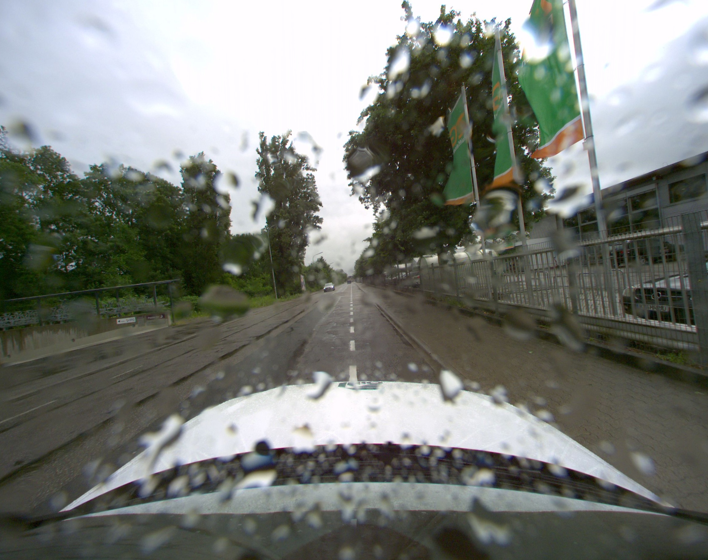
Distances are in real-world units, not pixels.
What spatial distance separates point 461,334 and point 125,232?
45.4 m

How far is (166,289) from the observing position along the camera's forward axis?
40.5 metres

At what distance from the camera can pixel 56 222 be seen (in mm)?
32135

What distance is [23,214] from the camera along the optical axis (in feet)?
80.1

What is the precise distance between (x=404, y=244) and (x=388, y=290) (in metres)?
7.17

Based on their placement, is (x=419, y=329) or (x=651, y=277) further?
(x=419, y=329)

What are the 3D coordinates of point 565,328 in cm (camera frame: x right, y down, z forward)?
(393, 88, 502)

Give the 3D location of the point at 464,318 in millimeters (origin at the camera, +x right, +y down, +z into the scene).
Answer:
(3233, 1094, 7918)

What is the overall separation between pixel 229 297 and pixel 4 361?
53209mm

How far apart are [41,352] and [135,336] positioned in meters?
6.24

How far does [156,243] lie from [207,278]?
9.06m

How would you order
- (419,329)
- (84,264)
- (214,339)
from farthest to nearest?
(84,264), (214,339), (419,329)

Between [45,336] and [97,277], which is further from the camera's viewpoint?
[97,277]

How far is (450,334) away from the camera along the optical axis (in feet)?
20.8

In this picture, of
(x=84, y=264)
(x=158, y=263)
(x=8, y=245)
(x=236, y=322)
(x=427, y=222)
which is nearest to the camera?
(x=427, y=222)

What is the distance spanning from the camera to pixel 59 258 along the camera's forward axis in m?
33.8

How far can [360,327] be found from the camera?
854cm

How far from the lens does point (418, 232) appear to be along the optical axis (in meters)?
11.6

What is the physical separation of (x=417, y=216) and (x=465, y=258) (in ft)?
15.1

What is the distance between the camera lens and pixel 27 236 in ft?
81.3

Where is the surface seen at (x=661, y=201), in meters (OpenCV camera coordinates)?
(23.68, -5.98, 20.67)

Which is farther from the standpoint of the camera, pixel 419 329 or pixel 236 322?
pixel 236 322

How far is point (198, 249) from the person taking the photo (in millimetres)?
45410
